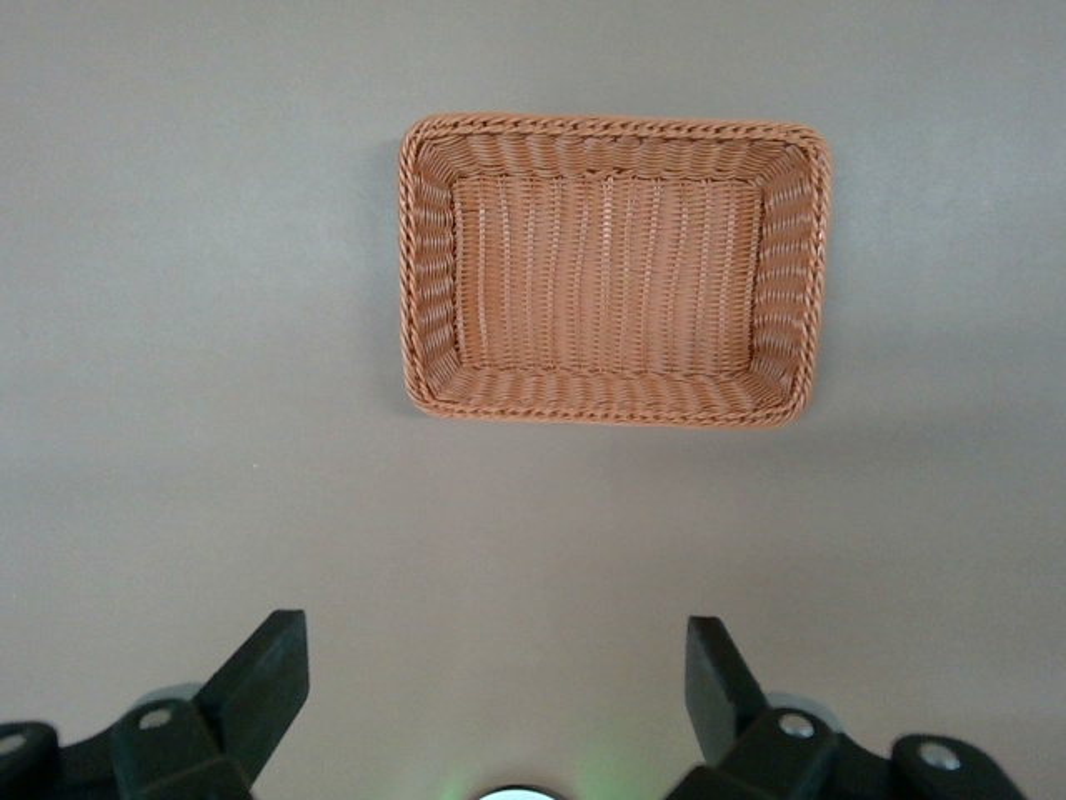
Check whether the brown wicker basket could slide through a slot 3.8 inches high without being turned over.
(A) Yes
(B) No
(A) Yes

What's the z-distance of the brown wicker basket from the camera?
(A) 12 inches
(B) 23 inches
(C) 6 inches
(B) 23 inches

